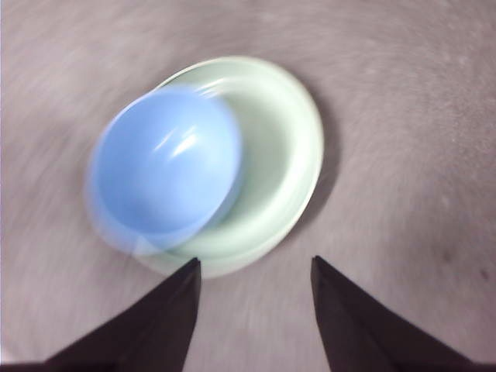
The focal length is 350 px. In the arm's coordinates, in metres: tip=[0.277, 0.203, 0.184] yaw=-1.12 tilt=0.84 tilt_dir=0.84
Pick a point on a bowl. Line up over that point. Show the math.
Bowl: at (167, 171)
Spot straight below the gripper: (336, 301)
Error right in the image ≈ -0.147 m
Error up in the image ≈ 0.119 m
Image right, in the arm's axes = (cos(yaw), sin(yaw)) = (cos(-1.12), sin(-1.12)) = (0.436, -0.900)
Image up, in the arm's axes = (-sin(yaw), cos(yaw)) = (0.900, 0.436)
Move = error right × image right + error up × image up = -0.147 × (0.436, -0.900) + 0.119 × (0.900, 0.436) = (0.043, 0.184) m
New position = tip + move = (0.277, 0.203) + (0.043, 0.184) = (0.320, 0.387) m
Distance to move = √(0.043² + 0.184²) = 0.189 m
Lined up to begin with (within 0.02 m)? 0.189 ≥ 0.02, so no
